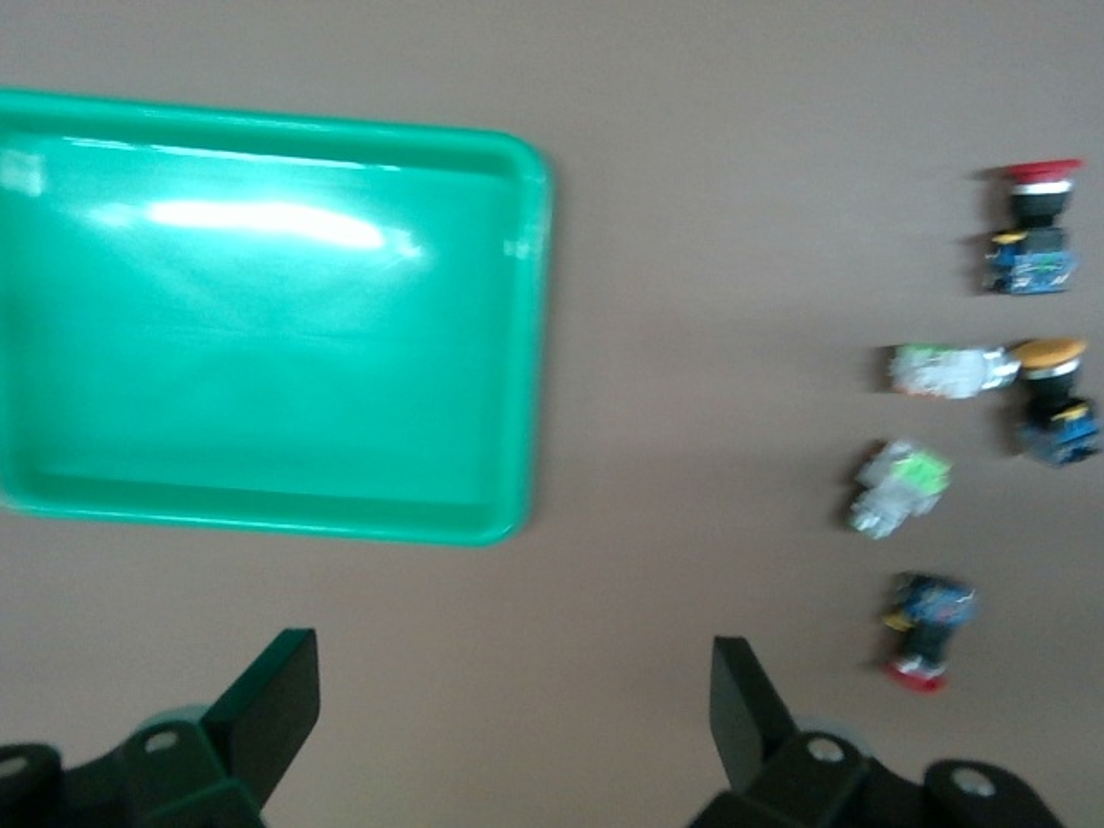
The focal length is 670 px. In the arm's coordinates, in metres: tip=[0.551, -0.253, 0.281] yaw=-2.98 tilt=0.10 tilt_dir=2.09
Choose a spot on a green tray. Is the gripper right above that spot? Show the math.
Green tray: pixel (273, 318)
Going straight down, the gripper lands at: (526, 447)
Gap right in the image ~ -0.157 m
Gap up in the image ~ 0.083 m
Image right, in the arm's axes = (cos(yaw), sin(yaw)) = (cos(-2.98), sin(-2.98)) = (-0.987, -0.161)
Image up, in the arm's axes = (-sin(yaw), cos(yaw)) = (0.161, -0.987)
Move = gap right * image right + gap up * image up = -0.157 * (-0.987, -0.161) + 0.083 * (0.161, -0.987) = (0.168, -0.057) m
Target = tip + move = (0.551, -0.253) + (0.168, -0.057) = (0.719, -0.310) m
Length of the move = sqrt(0.168**2 + (-0.057)**2) = 0.177 m
Lined up (within 0.02 m)? 0.177 >= 0.02, so no
